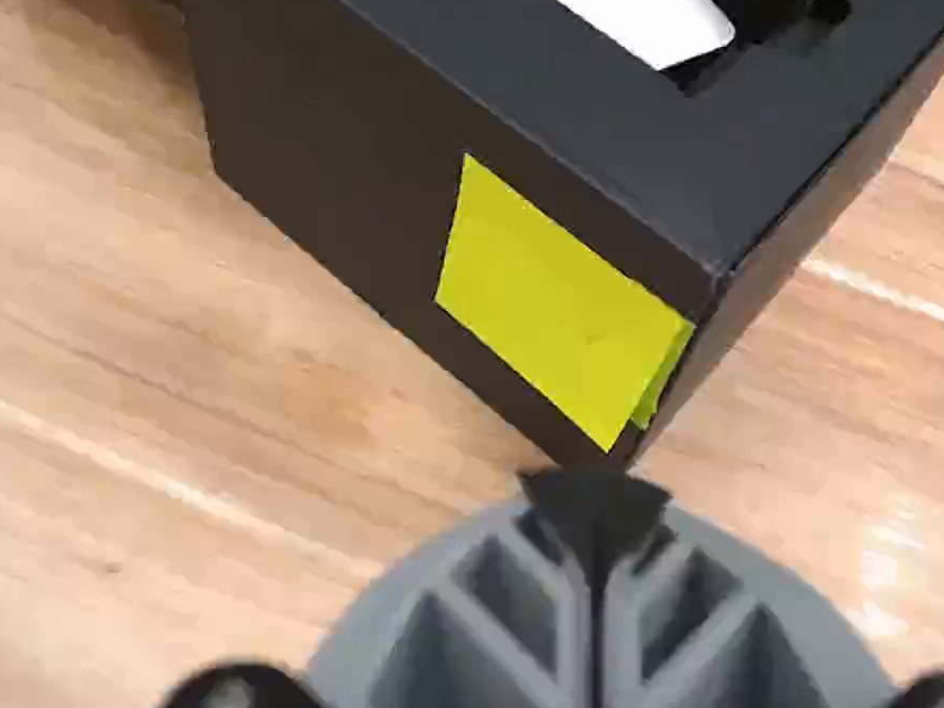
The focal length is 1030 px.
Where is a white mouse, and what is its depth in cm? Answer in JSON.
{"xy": [641, 1], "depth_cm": 39.6}
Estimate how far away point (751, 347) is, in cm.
42.5
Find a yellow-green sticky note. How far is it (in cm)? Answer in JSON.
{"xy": [536, 295], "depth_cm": 31.7}
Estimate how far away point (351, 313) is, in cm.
39.8
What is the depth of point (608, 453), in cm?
34.6
